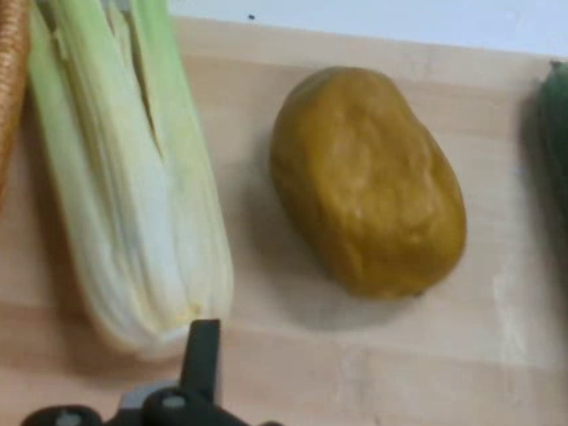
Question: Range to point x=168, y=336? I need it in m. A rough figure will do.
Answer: 0.27 m

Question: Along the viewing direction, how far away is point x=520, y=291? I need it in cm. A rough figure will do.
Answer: 32 cm

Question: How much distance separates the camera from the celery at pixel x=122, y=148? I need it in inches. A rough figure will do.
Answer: 11 in

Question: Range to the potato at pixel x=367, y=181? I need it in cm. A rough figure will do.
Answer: 28 cm

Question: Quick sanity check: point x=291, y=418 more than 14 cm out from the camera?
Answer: yes

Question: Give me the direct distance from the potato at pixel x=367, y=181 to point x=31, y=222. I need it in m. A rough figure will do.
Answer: 0.14 m

